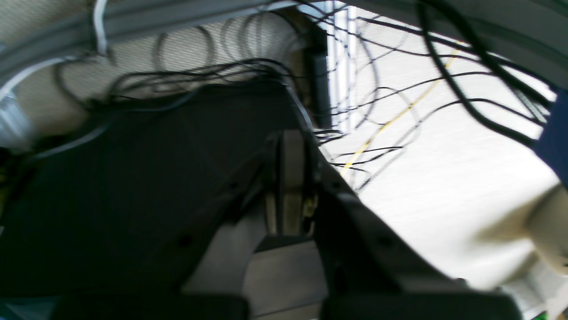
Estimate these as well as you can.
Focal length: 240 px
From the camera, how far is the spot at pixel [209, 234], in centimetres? approx. 6.4 cm
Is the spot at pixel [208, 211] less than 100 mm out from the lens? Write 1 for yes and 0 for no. 1
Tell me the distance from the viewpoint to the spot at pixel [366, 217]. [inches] approx. 2.7 in
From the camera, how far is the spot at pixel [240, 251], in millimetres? approx. 80 mm
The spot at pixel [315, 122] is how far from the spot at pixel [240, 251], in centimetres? approx. 60.8 cm
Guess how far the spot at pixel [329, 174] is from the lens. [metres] approx. 0.090 m
